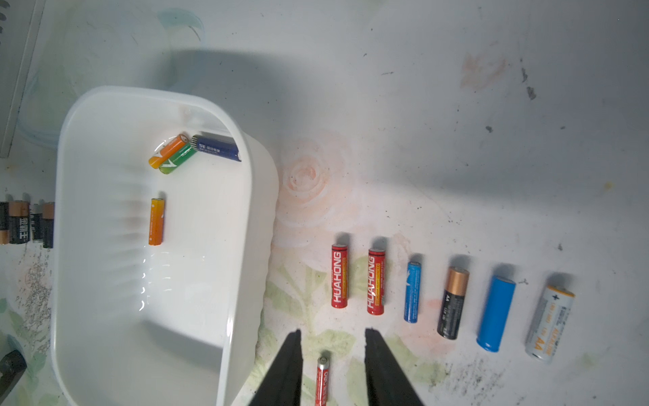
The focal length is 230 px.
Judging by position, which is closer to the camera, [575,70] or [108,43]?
[575,70]

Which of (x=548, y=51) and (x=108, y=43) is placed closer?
(x=548, y=51)

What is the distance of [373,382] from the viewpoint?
7.8 centimetres

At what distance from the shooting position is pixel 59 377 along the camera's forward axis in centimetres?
18.4

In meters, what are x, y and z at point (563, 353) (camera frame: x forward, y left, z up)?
(0.163, -0.171, -0.097)

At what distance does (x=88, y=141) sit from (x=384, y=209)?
0.788 ft

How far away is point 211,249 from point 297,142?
126mm

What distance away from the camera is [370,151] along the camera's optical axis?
0.601 feet

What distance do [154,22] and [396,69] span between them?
0.241 metres

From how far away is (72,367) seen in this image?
191mm

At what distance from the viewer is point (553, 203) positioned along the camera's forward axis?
0.158m

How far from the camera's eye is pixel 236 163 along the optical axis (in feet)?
0.687

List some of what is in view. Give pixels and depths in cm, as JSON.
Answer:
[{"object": "red battery", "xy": [322, 378], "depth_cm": 19.5}]

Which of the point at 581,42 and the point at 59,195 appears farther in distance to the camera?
the point at 59,195

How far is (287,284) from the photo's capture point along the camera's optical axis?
0.677 feet

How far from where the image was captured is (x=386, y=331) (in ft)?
0.621

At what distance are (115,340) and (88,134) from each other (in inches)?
7.09

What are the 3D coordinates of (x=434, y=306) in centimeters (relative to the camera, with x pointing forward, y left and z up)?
(18.0, -8.7, -7.2)
